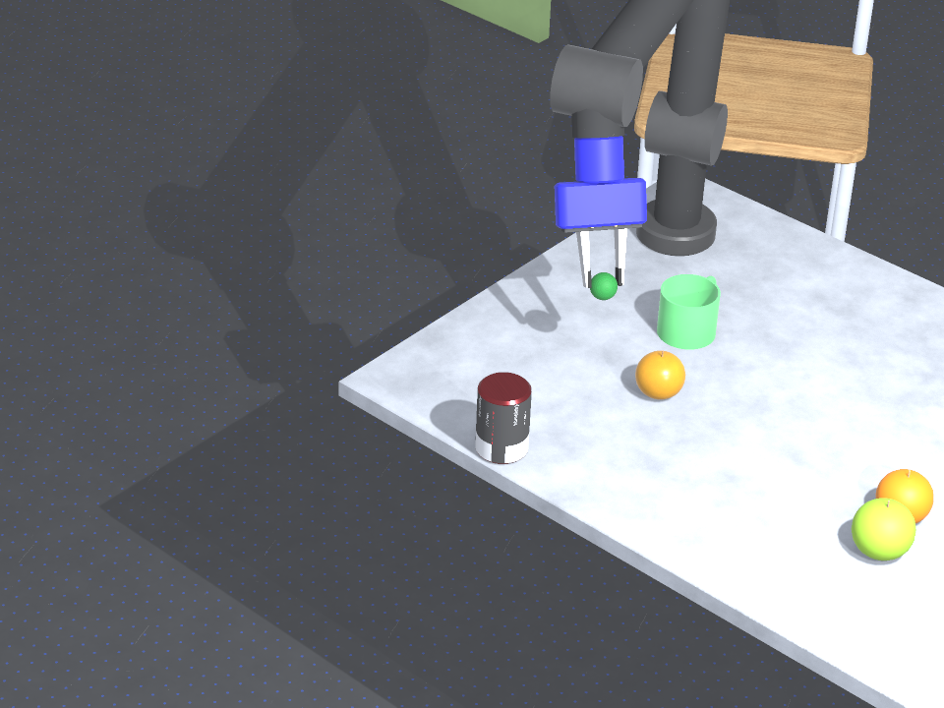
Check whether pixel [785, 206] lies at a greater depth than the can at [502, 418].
yep
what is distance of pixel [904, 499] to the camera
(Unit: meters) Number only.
2.97
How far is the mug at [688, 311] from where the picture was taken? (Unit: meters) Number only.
3.28
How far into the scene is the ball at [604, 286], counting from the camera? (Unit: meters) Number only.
3.15
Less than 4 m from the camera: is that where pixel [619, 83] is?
yep
